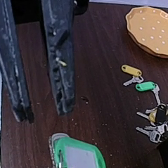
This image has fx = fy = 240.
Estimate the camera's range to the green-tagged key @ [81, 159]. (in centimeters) 11.5
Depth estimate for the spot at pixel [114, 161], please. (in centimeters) 41.4
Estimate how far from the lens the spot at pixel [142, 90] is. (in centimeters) 51.4
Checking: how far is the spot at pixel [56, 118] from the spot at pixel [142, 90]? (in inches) 7.8
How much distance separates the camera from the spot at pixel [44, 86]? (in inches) 18.6
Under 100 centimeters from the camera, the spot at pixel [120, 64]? yep
